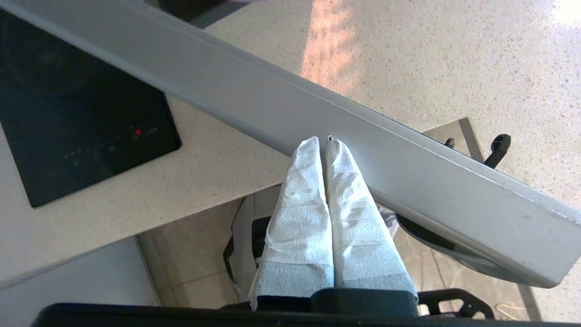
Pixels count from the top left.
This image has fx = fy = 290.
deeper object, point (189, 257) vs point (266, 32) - Point (189, 257).
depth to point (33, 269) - 20.5 inches.
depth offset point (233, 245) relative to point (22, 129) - 22.8 inches.
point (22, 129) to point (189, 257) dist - 38.0 inches.
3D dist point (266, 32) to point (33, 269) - 22.8 inches.
